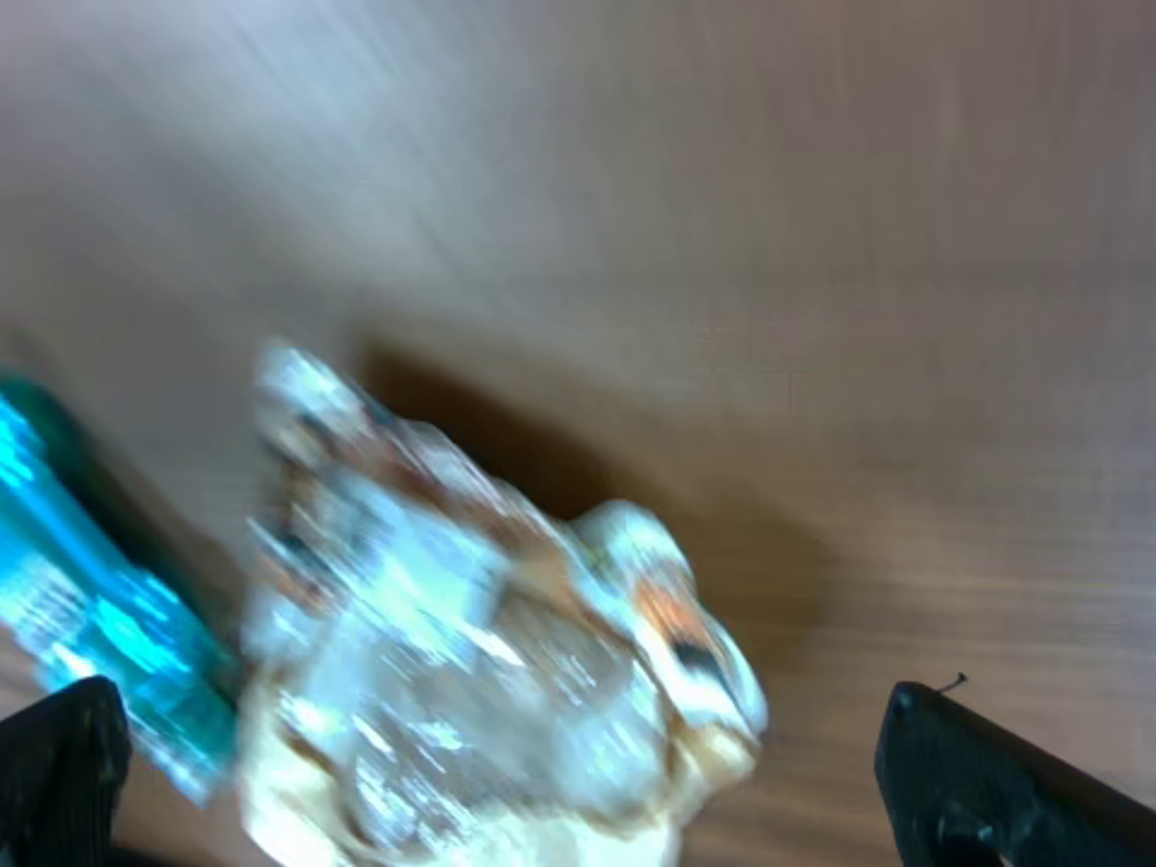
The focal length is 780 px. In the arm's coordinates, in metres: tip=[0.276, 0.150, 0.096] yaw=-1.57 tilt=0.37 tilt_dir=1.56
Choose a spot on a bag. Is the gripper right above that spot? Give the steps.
Bag: pixel (490, 651)
Going straight down, the gripper lands at: (673, 399)
Offset right in the picture ≈ -0.034 m
Offset up in the picture ≈ -0.063 m
Picture right, in the arm's axes = (cos(yaw), sin(yaw)) = (cos(-1.57), sin(-1.57)) = (0.001, -1.000)
Picture up, in the arm's axes = (-sin(yaw), cos(yaw)) = (1.000, 0.001)
Move = offset right · picture right + offset up · picture up = -0.034 · (0.001, -1.000) + (-0.063) · (1.000, 0.001) = (-0.063, 0.034) m
Target = tip + move = (0.276, 0.150) + (-0.063, 0.034) = (0.213, 0.184) m
Distance to move = √((-0.063)² + 0.034²) = 0.072 m
Lined up (within 0.02 m)? 0.072 ≥ 0.02, so no
